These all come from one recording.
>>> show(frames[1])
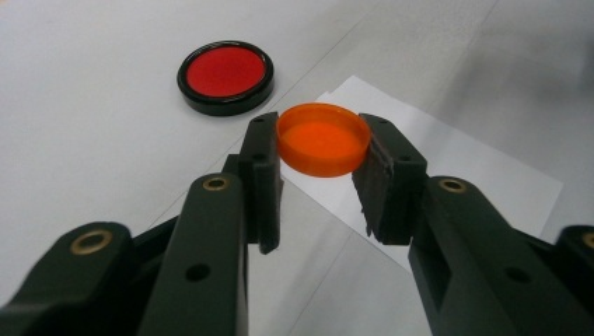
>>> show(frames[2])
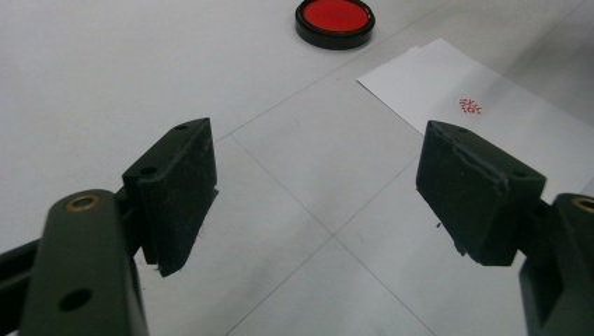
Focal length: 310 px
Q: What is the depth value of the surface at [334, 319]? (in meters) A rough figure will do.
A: It's about 0.14 meters away.
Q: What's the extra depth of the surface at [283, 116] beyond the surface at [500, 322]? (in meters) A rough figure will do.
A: Roughly 0.07 meters.
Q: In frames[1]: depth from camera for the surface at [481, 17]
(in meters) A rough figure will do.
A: The surface at [481, 17] sits about 0.28 meters away.
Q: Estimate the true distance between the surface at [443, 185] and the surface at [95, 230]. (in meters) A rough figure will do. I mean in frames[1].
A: Around 0.08 meters, point to point.
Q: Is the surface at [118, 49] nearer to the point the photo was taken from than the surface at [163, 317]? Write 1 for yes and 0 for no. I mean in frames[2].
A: 0
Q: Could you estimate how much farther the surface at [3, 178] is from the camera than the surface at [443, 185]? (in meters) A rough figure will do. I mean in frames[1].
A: Looks like 0.11 meters.
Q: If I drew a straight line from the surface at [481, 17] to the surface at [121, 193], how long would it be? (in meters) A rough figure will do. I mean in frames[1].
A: About 0.33 meters apart.
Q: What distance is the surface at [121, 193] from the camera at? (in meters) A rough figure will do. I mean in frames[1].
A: It's 0.18 meters away.
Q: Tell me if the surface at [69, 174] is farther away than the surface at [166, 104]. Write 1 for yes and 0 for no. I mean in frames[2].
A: 0
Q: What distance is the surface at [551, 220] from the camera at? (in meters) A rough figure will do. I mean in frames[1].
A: It's roughly 0.17 meters from the lens.
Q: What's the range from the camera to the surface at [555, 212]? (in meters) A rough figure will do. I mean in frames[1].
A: Somewhere near 0.17 meters.
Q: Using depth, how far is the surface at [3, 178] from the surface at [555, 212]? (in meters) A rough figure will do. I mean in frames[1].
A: 0.33 meters
